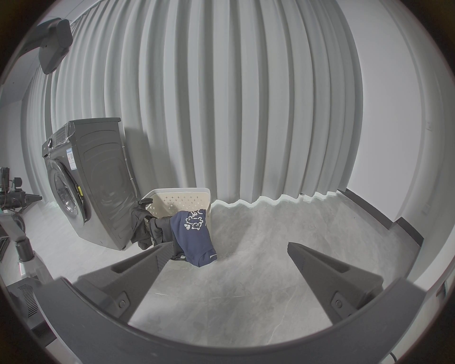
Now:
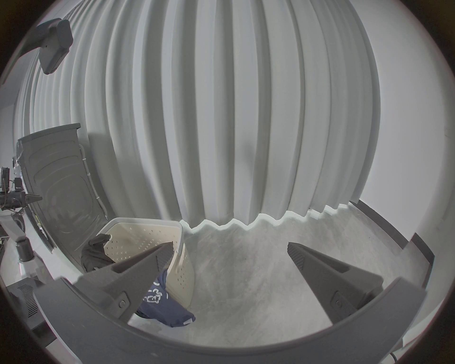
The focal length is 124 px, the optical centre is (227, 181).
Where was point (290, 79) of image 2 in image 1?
[283, 92]
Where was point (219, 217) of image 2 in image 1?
[229, 196]
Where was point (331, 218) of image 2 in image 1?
[321, 202]
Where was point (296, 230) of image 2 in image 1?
[290, 208]
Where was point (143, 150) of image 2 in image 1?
[173, 143]
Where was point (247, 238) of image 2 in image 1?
[251, 212]
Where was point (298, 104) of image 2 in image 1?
[288, 111]
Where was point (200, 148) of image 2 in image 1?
[217, 143]
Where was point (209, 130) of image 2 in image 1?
[224, 129]
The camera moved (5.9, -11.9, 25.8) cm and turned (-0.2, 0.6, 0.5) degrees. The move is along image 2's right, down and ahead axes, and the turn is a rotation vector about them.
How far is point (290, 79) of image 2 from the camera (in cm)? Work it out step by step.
In image 1: (283, 92)
Lens distortion: too large to triangulate
Depth by eye ≈ 50.3 cm
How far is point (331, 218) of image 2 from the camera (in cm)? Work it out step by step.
In image 1: (321, 202)
Lens distortion: too large to triangulate
Depth by eye ≈ 85.8 cm
